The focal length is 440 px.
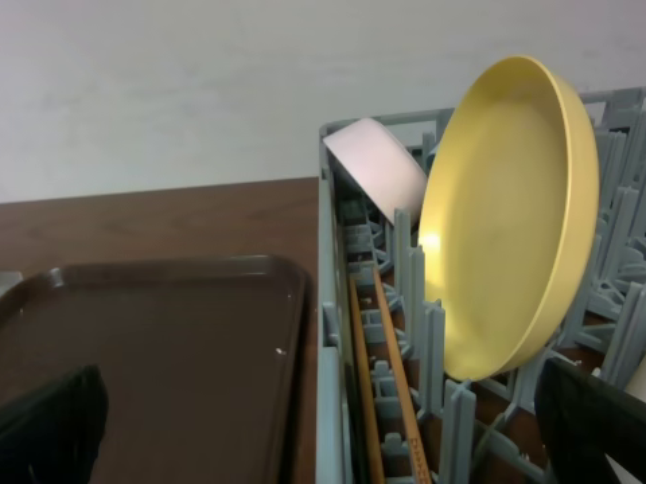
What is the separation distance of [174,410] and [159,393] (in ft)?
0.075

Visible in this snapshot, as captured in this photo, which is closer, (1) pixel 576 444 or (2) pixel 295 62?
(1) pixel 576 444

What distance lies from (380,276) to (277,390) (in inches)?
5.27

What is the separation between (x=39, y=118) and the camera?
23.14 inches

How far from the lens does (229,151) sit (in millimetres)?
598

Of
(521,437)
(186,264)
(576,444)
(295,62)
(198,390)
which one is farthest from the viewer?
(295,62)

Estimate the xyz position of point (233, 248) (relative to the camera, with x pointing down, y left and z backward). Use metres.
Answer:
(0.007, 0.098, -0.477)

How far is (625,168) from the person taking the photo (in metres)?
0.454

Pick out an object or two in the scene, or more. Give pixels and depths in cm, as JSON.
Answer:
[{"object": "chopsticks", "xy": [396, 359], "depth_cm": 28.9}]

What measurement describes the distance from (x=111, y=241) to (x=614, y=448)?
1.794 feet

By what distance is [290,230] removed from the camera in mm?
497

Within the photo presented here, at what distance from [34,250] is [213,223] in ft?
0.735

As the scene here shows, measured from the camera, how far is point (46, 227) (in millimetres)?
576

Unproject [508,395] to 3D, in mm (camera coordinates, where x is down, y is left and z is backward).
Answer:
(95, -113, -270)

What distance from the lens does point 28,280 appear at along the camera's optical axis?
1.425ft

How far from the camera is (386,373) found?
0.285 metres

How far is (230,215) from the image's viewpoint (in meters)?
0.546

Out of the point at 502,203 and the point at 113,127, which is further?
the point at 113,127
